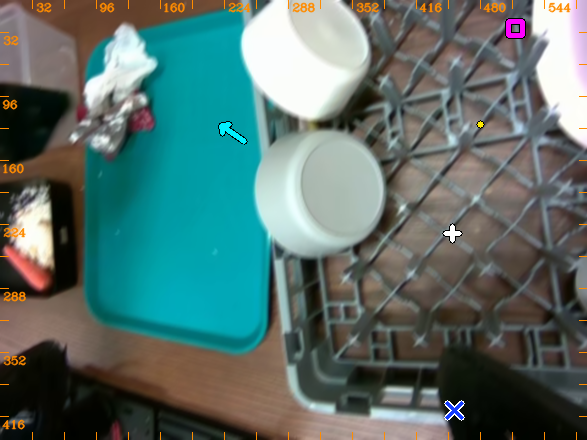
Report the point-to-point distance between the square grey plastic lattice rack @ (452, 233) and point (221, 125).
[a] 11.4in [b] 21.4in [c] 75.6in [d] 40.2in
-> [a]
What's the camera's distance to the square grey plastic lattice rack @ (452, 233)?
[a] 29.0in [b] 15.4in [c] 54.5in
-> [b]
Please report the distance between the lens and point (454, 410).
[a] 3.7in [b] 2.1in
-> [a]
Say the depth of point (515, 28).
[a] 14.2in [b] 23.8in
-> [a]
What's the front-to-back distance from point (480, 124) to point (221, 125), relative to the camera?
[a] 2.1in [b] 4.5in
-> [b]
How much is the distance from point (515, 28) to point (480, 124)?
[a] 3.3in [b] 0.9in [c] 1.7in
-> [a]
